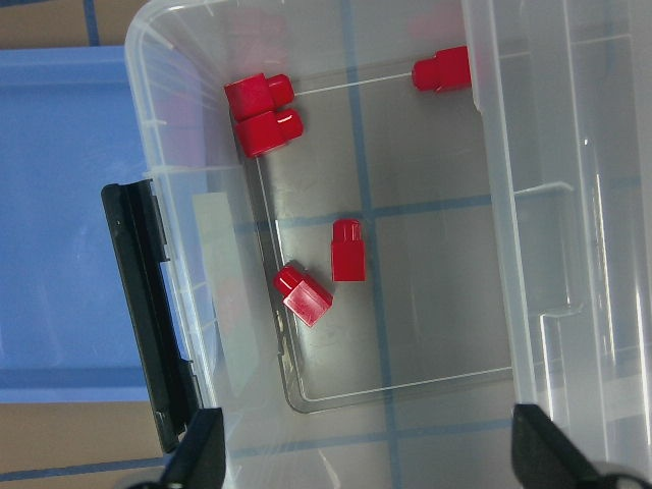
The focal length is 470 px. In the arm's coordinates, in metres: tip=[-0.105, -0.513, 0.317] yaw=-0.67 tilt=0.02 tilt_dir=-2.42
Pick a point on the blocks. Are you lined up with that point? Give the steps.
Blocks: pixel (346, 250)
Going straight down, the gripper lands at: (343, 269)
Offset right in the picture ≈ 0.003 m
Offset up in the picture ≈ 0.017 m
Picture right, in the arm's axes = (cos(yaw), sin(yaw)) = (cos(-0.67), sin(-0.67)) = (0.784, -0.621)
Picture up, in the arm's axes = (-sin(yaw), cos(yaw)) = (0.621, 0.784)
Move = offset right × picture right + offset up × picture up = 0.003 × (0.784, -0.621) + 0.017 × (0.621, 0.784) = (0.013, 0.011) m
Goal = tip + move = (-0.105, -0.513) + (0.013, 0.011) = (-0.092, -0.502) m
Distance to move = √(0.013² + 0.011²) = 0.017 m
Lined up (within 0.02 m)? 0.017 < 0.02, so yes
